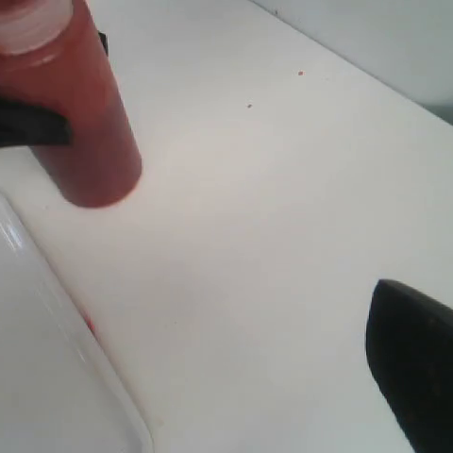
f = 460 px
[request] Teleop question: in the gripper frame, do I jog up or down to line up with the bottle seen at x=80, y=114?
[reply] up
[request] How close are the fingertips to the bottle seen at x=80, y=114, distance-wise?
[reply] 6.8 in
